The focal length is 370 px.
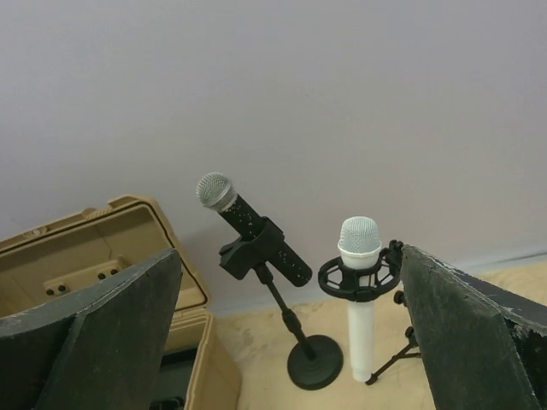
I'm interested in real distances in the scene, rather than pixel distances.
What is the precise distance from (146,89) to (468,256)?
68.7cm

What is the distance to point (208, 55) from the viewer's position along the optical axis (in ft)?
1.90

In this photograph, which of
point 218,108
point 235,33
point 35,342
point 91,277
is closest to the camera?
point 35,342

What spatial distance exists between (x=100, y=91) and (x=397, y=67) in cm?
48.6

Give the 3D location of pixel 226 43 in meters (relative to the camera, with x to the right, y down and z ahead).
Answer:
(-0.071, -0.245, 0.567)

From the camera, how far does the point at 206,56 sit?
0.58 metres

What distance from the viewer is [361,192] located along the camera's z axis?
26.85 inches

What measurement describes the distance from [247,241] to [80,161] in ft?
1.33

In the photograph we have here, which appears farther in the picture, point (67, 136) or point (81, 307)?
point (67, 136)

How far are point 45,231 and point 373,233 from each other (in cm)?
54.7

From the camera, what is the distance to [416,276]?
4.88 inches

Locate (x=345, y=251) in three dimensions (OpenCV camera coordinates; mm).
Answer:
(82, 53, 418)

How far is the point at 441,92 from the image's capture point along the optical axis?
560 millimetres

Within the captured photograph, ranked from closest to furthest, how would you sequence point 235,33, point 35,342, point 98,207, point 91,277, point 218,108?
point 35,342, point 235,33, point 218,108, point 91,277, point 98,207

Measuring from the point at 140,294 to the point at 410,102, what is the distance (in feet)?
1.86

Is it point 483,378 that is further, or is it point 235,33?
point 235,33

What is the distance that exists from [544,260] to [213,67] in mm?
695

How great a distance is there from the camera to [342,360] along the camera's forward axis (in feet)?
2.22

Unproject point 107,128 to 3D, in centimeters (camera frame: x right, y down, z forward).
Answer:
(-29.7, -13.7, 67.8)

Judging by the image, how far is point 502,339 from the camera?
0.245ft

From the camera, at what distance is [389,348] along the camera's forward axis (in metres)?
0.66

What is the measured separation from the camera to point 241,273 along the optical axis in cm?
54.9
